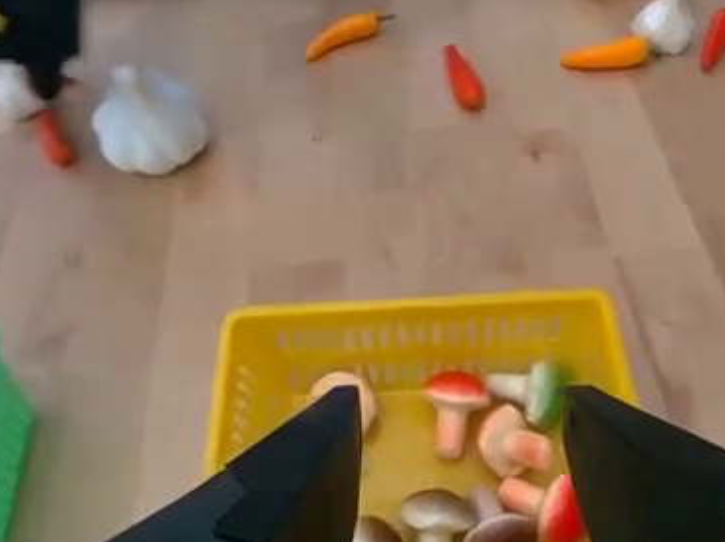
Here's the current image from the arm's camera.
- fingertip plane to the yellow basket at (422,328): 0.15 m
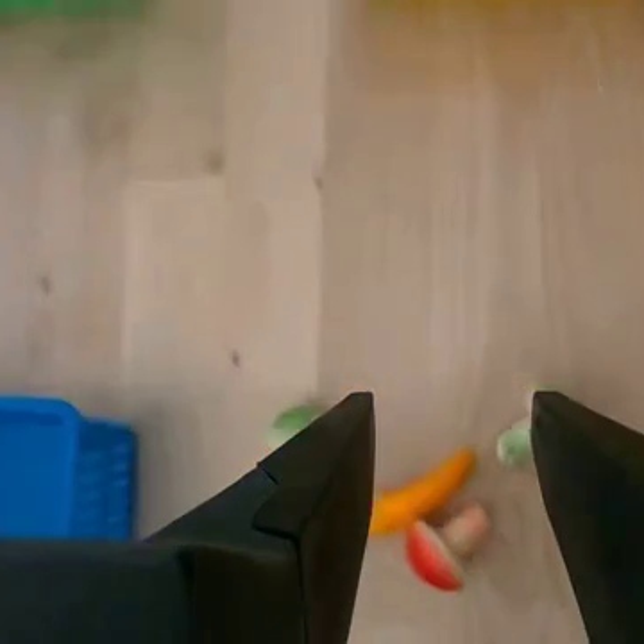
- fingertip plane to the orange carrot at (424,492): 0.09 m
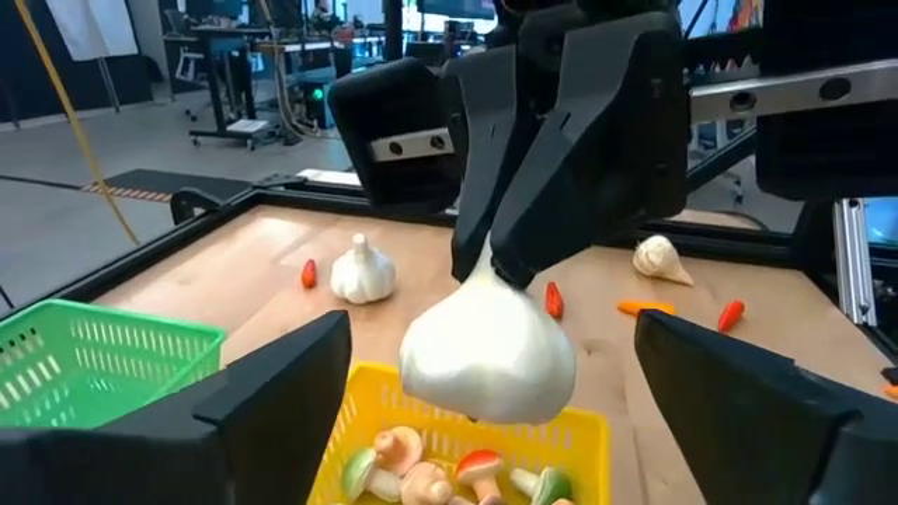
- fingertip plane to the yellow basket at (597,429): 0.10 m
